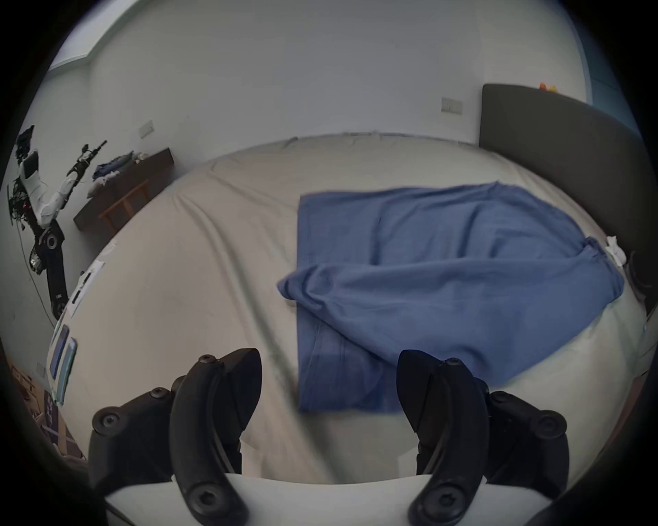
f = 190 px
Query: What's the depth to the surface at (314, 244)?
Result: 0.256 metres
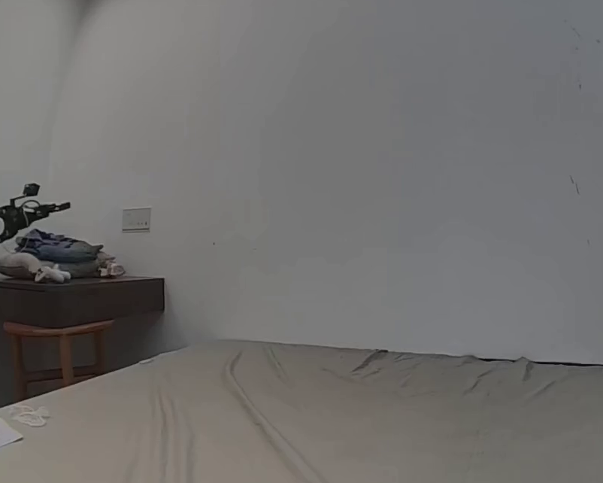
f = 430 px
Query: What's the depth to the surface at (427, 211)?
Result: 1.454 metres
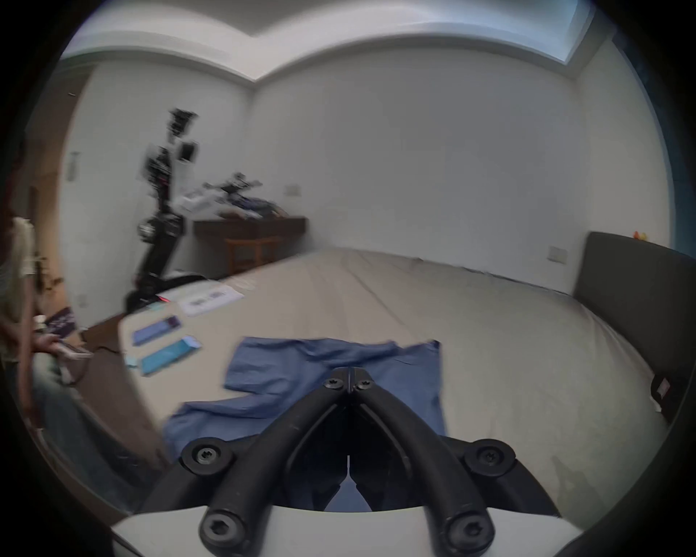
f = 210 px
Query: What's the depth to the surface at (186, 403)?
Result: 0.232 metres
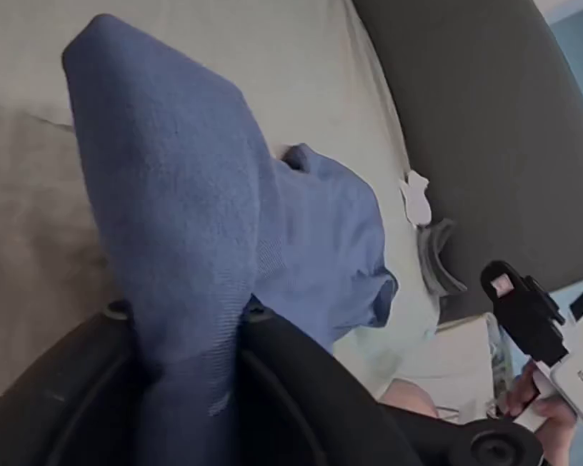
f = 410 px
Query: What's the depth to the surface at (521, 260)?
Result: 0.924 metres
